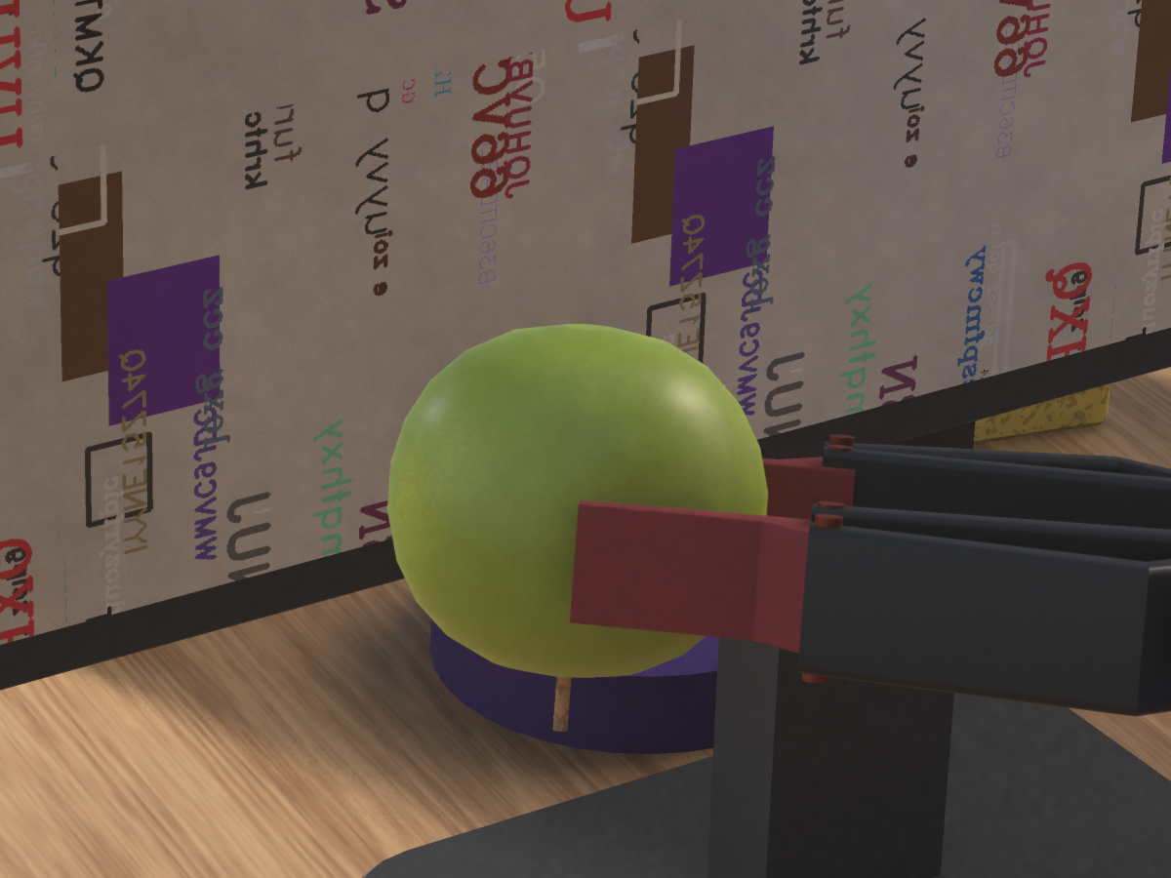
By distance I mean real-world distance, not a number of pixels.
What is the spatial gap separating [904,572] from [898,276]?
0.36 m

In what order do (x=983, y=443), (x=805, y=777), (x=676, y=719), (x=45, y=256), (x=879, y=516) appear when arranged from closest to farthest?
1. (x=879, y=516)
2. (x=45, y=256)
3. (x=805, y=777)
4. (x=676, y=719)
5. (x=983, y=443)

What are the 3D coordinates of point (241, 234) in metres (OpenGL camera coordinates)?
(-0.072, 0.043, -1.008)

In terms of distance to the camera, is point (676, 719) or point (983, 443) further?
point (983, 443)

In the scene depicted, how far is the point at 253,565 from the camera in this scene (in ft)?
3.43

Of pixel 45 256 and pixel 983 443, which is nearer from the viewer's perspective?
pixel 45 256

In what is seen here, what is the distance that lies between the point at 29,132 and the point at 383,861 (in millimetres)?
309

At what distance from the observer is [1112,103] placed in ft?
3.71

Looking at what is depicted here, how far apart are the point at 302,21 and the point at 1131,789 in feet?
1.25

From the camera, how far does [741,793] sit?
118.9 centimetres

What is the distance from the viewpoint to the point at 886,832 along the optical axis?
3.955ft

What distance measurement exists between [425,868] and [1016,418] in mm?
318

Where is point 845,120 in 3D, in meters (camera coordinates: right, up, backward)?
(0.059, 0.072, -1.088)

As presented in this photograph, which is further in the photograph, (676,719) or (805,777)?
(676,719)

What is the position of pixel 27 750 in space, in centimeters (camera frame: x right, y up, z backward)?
(-14.9, -8.3, -128.2)

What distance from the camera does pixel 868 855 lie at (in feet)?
3.95

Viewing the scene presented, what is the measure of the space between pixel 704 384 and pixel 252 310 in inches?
8.73

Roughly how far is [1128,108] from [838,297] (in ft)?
0.29

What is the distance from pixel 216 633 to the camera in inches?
52.82

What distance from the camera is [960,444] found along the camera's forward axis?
1164 millimetres

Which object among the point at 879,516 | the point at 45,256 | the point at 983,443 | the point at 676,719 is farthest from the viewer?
the point at 983,443

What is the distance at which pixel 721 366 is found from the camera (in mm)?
1097

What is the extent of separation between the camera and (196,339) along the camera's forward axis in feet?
3.32
